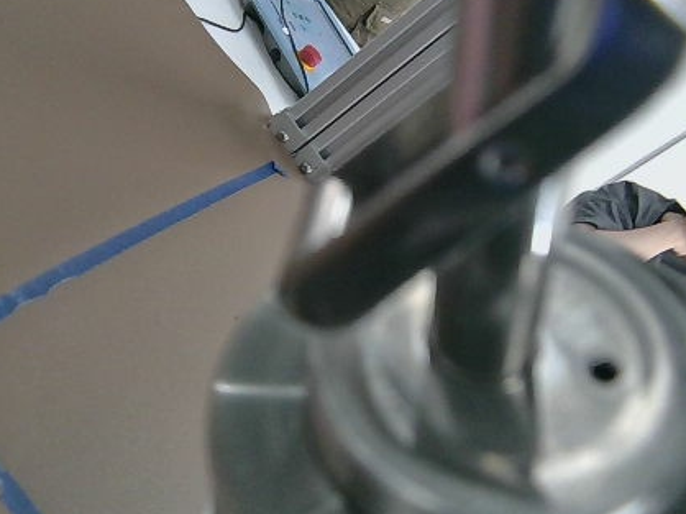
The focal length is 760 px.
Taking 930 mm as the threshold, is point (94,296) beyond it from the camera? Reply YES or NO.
NO
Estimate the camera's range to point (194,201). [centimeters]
50.1 cm
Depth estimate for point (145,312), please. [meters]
0.413 m
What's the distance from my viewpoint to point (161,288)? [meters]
0.433 m
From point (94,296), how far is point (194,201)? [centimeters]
12.7 cm
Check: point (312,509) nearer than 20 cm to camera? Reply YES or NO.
YES
